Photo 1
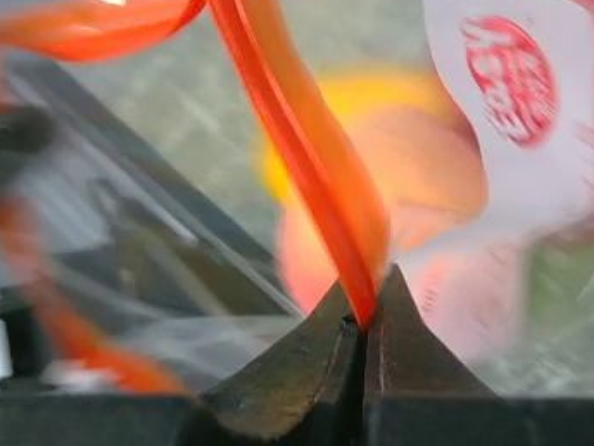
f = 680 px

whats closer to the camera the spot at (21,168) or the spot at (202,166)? Between the spot at (21,168) and the spot at (202,166), the one more in the foreground is the spot at (21,168).
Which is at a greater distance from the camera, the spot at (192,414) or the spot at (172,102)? Of the spot at (192,414) and the spot at (172,102), the more remote from the camera is the spot at (172,102).
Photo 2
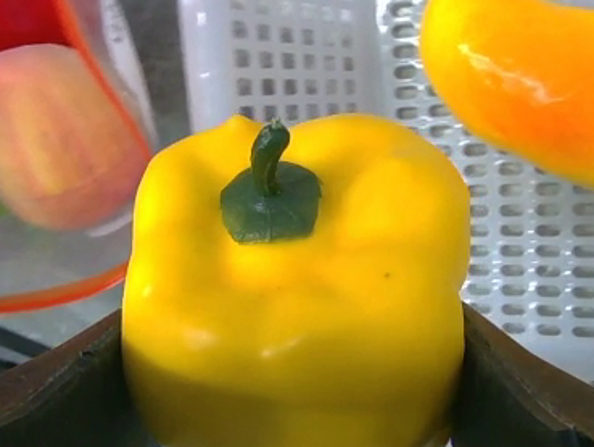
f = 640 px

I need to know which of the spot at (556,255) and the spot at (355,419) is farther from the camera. Between the spot at (556,255) and the spot at (355,419), the one lying at greater depth is the spot at (556,255).
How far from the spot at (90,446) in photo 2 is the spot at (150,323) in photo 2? A straight line from the spot at (150,323) in photo 2 to the spot at (90,446) in photo 2 would be 0.022 meters long.
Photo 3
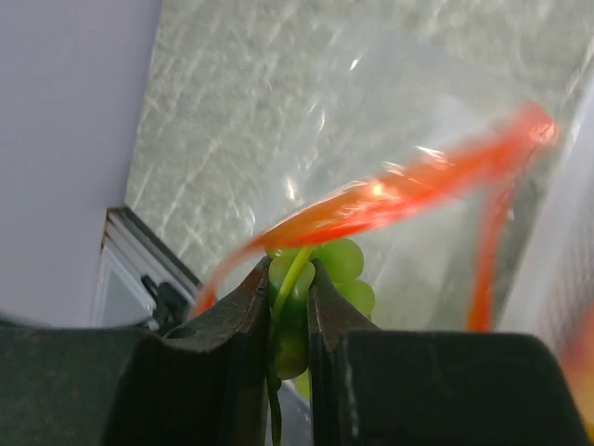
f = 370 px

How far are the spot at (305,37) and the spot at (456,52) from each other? The Euclidean distance from the spot at (305,37) to the spot at (456,52) measures 0.150 meters.
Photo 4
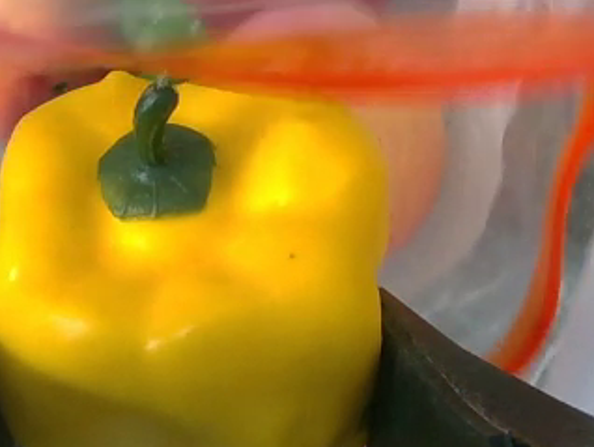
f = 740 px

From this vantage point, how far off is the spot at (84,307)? The spot at (84,307) sits 0.104 meters from the camera.
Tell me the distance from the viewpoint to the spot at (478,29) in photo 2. Looking through the camera, the spot at (478,29) in photo 2 is about 0.235 meters away.
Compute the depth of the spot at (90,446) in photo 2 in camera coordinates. From the lens, the spot at (90,446) in photo 2 is about 0.104 meters away.
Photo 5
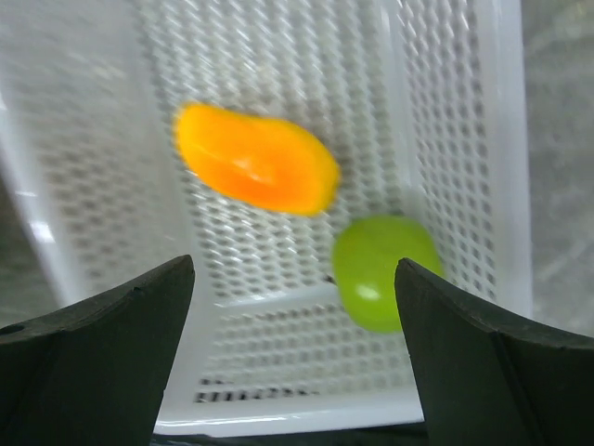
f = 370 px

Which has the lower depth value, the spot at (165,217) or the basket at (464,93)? Of the basket at (464,93) and the spot at (165,217), the one nearer the lens is the basket at (464,93).
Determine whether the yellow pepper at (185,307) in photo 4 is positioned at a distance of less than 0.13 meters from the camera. yes
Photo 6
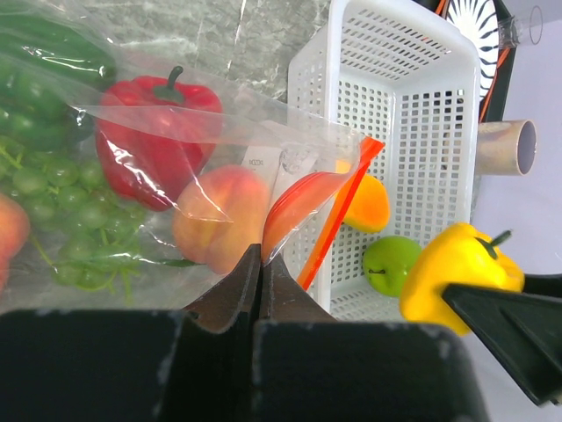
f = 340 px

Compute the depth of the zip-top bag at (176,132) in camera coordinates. The distance from the camera to the zip-top bag at (176,132) is 0.240 meters.
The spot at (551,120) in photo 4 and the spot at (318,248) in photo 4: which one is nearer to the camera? Between the spot at (551,120) in photo 4 and the spot at (318,248) in photo 4, the lens is nearest to the spot at (318,248) in photo 4.
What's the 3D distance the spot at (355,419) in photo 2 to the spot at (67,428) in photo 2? The real-world distance between the spot at (355,419) in photo 2 and the spot at (67,428) in photo 2 is approximately 0.045 meters.
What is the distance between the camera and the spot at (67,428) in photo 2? The camera is separated from the spot at (67,428) in photo 2 by 0.095 meters.
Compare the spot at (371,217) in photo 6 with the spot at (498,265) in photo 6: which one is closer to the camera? Comparing the spot at (371,217) in photo 6 and the spot at (498,265) in photo 6, the smaller distance from the camera belongs to the spot at (498,265) in photo 6.
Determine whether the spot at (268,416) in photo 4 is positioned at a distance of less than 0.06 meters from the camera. no
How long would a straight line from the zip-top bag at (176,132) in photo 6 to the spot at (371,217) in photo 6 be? The Euclidean distance from the zip-top bag at (176,132) in photo 6 to the spot at (371,217) in photo 6 measures 0.245 meters.
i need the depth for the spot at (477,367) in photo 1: The picture puts the spot at (477,367) in photo 1 at a depth of 0.410 meters.
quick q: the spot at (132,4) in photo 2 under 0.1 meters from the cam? no
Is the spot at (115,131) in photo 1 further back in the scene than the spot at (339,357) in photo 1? yes
